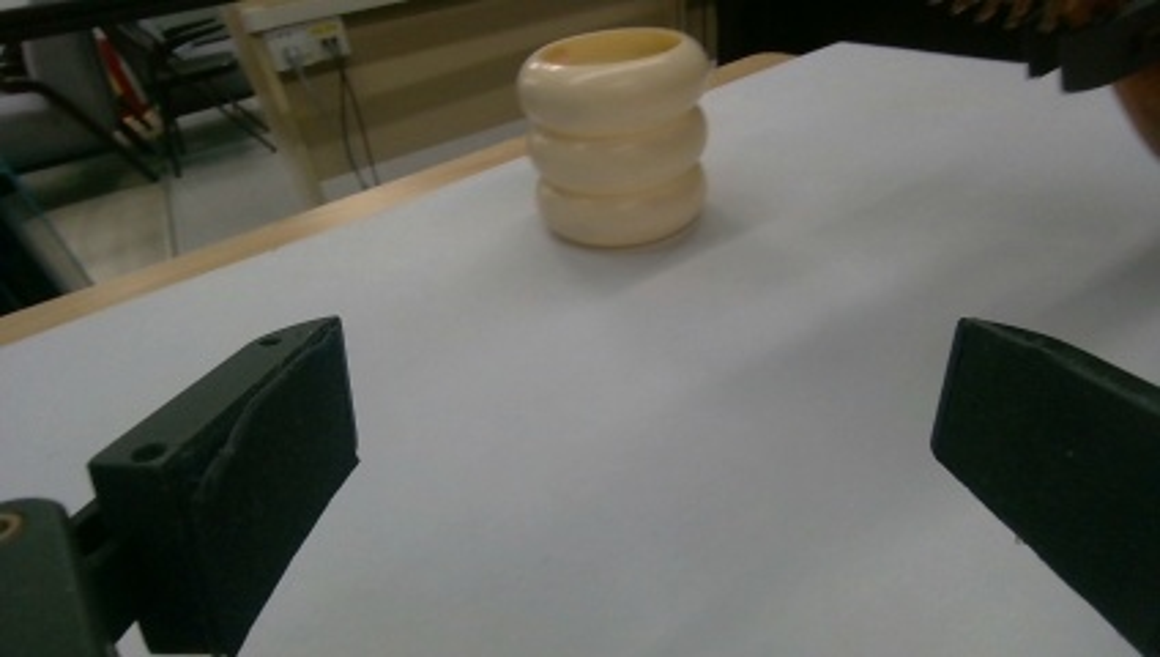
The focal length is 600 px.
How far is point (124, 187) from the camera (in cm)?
274.4
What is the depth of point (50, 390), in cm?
30.4
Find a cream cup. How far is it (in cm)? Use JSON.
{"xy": [616, 140], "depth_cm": 30.2}
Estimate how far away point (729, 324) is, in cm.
27.7
